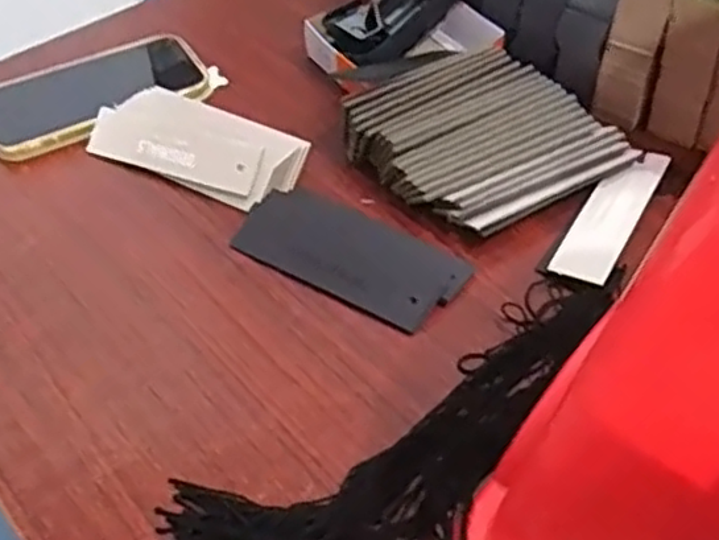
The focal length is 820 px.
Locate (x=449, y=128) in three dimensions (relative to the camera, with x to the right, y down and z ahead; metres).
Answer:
(0.056, -0.087, 0.514)

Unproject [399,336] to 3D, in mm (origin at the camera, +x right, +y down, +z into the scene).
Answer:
(21, 36, 442)

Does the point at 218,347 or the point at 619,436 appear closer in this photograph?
the point at 619,436

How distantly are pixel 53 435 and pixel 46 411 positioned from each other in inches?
0.61

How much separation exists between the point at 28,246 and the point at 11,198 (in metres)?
0.051

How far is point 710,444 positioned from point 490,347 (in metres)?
0.211

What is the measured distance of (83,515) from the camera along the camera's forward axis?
37.6cm

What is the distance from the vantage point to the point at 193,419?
409 mm

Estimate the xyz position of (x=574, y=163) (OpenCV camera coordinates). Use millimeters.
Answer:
(132, -65, 508)

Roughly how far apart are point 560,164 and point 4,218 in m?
0.349

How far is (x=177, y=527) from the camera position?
0.367 meters

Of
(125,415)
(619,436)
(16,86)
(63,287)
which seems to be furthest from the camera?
(16,86)

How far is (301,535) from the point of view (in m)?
0.356

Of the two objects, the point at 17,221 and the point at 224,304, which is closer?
the point at 224,304

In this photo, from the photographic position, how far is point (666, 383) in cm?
24.0

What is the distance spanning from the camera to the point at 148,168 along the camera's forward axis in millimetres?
540

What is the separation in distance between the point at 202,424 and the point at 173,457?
22 mm

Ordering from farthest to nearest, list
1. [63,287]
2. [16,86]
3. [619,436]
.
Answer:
[16,86]
[63,287]
[619,436]

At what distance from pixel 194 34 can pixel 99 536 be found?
42.6 centimetres

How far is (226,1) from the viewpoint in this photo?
2.255 ft

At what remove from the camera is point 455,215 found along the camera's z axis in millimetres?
481

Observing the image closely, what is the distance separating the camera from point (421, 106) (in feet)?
1.706
